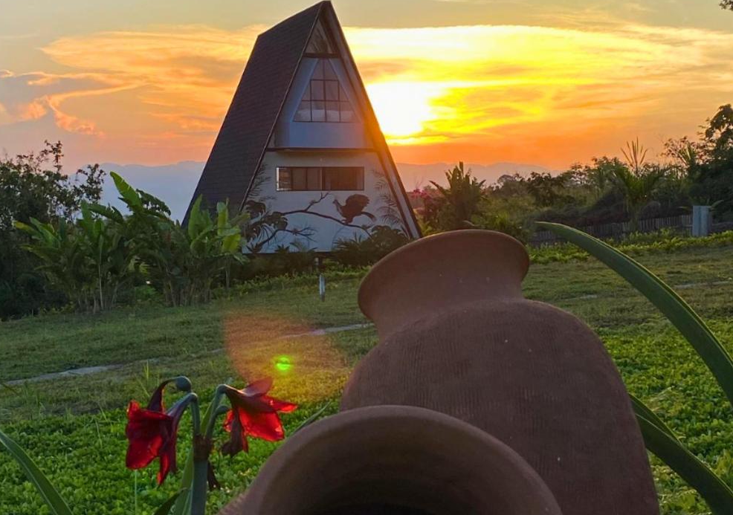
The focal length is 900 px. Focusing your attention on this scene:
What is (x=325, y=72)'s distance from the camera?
1786 cm

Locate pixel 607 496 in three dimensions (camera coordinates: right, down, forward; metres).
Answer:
(0.50, 0.50, 1.93)

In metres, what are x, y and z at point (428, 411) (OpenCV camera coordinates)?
(0.10, 0.26, 1.51)

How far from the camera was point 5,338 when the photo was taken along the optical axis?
11276 millimetres

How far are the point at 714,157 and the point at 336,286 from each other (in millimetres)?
10929

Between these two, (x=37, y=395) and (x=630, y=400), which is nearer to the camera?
(x=630, y=400)

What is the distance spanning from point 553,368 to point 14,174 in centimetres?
1859

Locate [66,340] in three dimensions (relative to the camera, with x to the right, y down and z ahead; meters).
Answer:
(-3.43, 0.95, 10.21)

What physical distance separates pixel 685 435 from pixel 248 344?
4871 mm

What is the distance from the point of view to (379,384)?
207 centimetres

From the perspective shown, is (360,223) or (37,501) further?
(360,223)

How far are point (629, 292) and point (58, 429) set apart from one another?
7.50 m

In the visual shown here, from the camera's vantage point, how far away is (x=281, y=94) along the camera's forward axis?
56.0ft

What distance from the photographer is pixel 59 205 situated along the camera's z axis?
19577mm

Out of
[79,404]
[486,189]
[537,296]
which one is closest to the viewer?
[79,404]

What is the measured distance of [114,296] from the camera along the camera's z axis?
45.6ft

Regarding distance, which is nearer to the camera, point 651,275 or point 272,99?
point 651,275

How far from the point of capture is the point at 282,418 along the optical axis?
5.56m

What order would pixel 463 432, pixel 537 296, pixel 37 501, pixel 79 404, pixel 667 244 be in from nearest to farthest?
pixel 463 432
pixel 37 501
pixel 79 404
pixel 537 296
pixel 667 244

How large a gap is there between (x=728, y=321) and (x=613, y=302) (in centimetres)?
165

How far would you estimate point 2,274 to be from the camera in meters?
17.3

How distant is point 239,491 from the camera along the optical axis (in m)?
3.73

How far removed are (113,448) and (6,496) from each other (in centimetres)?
79
